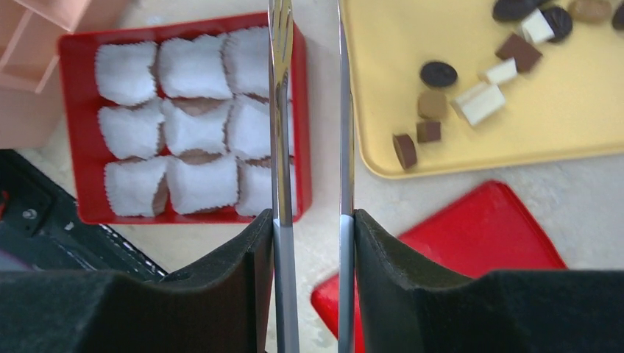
Of the spot at (463,222) and the spot at (257,304), the more distant from the viewpoint is the spot at (463,222).
The actual distance between the spot at (405,186) and the spot at (463,222) is close to 7.2cm.
Of the two, the spot at (231,111) and the spot at (594,339), the farther is the spot at (231,111).
Relative to the camera, the spot at (90,137) sits at a depth of 35.5cm.
Between the spot at (231,111) and the spot at (257,304), the distance is 29.1cm.
The z-distance from the camera to the spot at (558,85) is 30.7cm.
